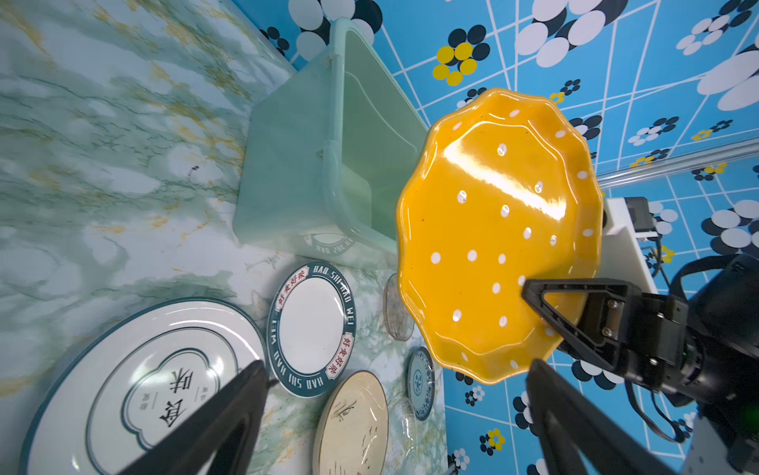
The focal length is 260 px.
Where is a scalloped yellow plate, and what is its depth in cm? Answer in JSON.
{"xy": [499, 210], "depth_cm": 20.7}
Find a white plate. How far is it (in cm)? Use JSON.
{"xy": [162, 361], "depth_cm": 25.3}
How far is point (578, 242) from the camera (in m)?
0.24
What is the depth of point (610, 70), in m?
0.55
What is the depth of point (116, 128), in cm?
25.9
